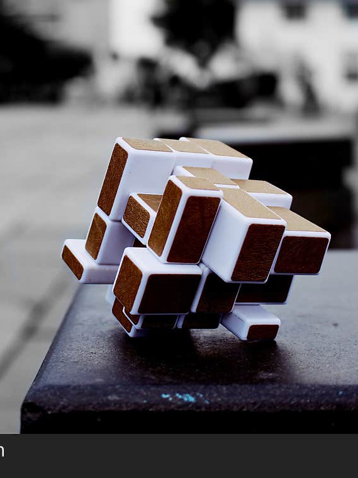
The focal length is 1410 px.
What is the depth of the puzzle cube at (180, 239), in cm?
43.4
